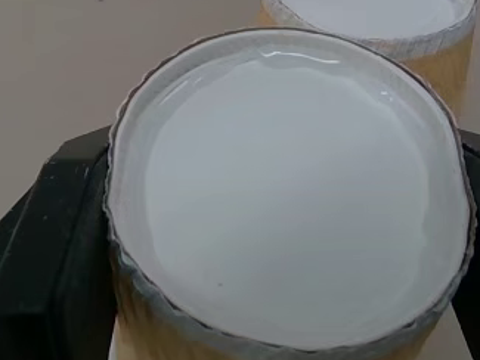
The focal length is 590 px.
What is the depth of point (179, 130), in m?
0.09
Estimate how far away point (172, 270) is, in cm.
7.0
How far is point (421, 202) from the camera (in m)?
0.08
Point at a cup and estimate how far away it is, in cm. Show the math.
Pixel: (291, 208)
Edges: (114, 246), (473, 233)
Apparent size = sqrt((473 - 114)^2 + (246 - 233)^2) = 359 px
True size: about 4.5 cm
Depth = focal length * true size / apparent size = 590 * 4.5 / 359 = 7.4 cm
